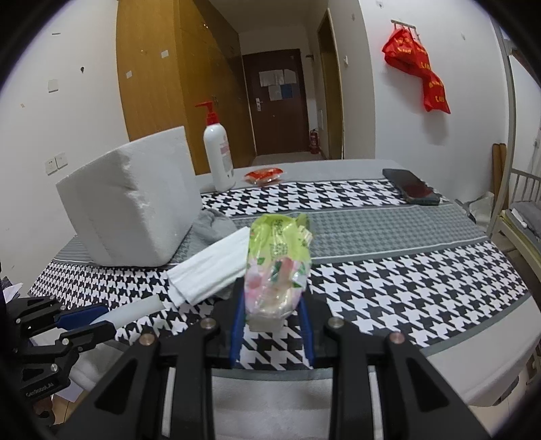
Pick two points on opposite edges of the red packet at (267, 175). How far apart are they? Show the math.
True span ≈ 8.7 cm
Edges: (245, 181), (283, 172)
Span in the image = √((283 - 245)² + (181 - 172)²) = 39 px
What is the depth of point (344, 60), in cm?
122.9
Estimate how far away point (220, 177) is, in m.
0.408
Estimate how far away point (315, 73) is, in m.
2.570
